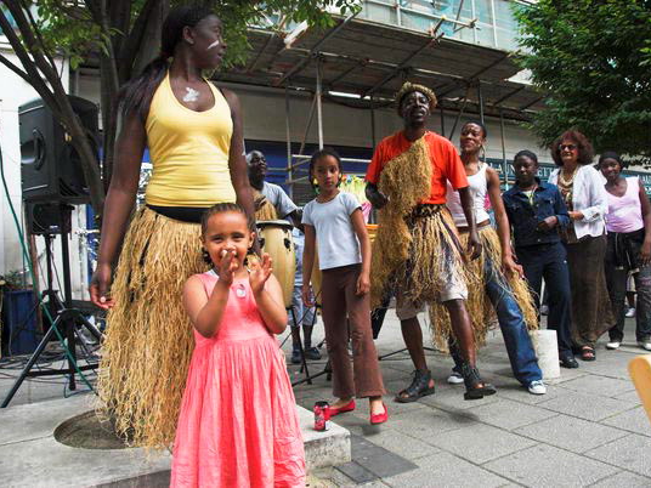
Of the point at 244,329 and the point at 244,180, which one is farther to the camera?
the point at 244,180

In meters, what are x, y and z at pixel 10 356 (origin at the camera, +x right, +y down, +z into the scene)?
(-3.82, 1.36, 6.60)

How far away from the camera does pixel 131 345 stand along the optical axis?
2.20 metres

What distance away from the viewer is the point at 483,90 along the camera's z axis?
502 inches

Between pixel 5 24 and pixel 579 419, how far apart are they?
3881 mm

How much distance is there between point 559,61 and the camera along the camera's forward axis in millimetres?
7938

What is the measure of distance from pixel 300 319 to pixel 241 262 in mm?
3117

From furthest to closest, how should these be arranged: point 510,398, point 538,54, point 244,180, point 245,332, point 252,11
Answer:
1. point 538,54
2. point 252,11
3. point 510,398
4. point 244,180
5. point 245,332

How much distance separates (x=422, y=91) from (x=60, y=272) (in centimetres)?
689

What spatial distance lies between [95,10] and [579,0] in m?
7.20

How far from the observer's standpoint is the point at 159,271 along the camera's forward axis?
6.91 ft

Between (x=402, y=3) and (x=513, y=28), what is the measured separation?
3.21m

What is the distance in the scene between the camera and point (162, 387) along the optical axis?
2.11 metres

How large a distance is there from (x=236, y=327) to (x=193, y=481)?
53 centimetres

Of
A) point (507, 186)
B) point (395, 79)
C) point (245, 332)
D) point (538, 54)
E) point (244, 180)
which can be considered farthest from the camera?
point (507, 186)

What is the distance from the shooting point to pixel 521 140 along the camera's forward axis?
48.6ft

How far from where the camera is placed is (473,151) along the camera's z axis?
166 inches

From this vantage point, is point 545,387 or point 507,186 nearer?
point 545,387

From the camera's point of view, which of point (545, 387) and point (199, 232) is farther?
point (545, 387)

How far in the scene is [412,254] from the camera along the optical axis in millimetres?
3656

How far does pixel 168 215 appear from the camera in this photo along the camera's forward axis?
7.25ft

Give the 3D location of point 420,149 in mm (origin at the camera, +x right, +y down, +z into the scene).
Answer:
(659, -650, 3690)

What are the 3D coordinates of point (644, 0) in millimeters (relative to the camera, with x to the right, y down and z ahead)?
(4345, -3319, 7206)
